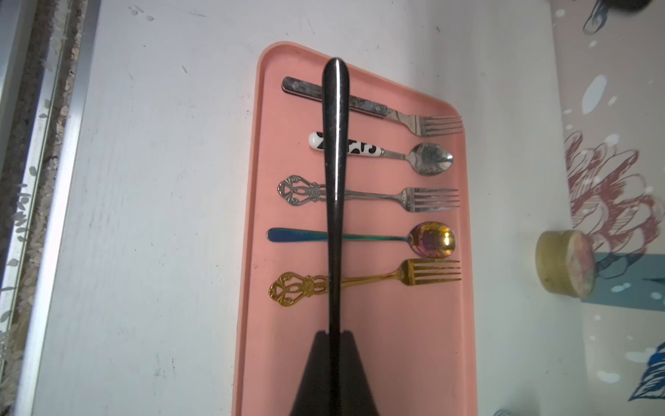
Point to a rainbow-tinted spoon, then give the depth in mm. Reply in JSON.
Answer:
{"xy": [430, 240], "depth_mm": 276}

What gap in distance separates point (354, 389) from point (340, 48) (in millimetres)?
289

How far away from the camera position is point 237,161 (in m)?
0.21

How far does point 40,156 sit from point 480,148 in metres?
0.47

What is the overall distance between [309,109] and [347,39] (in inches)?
3.88

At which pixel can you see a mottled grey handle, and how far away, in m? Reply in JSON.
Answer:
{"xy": [372, 108], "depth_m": 0.267}

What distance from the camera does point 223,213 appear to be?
20.3 cm

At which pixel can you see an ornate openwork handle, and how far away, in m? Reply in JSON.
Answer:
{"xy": [376, 194], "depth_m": 0.269}

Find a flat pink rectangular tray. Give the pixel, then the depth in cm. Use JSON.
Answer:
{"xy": [407, 348], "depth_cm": 27.2}

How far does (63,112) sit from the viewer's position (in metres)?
0.17

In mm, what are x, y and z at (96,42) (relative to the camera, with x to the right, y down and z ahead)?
(-168, -109, 176)

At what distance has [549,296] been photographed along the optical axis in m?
0.42

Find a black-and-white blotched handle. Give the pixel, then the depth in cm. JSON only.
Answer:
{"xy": [369, 149], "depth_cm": 25.9}

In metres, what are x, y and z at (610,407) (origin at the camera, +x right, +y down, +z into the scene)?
(0.484, 0.325, 0.444)

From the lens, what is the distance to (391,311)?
0.873 feet

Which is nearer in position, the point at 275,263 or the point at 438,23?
the point at 275,263

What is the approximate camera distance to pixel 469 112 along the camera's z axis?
0.37 metres

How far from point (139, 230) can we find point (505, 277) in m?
0.44

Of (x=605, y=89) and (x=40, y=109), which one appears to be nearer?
(x=40, y=109)

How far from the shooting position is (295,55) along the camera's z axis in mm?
238

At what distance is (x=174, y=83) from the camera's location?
0.640 feet

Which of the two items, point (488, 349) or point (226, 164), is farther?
point (488, 349)

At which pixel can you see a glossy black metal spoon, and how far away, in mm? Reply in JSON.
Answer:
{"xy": [334, 173], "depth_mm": 98}
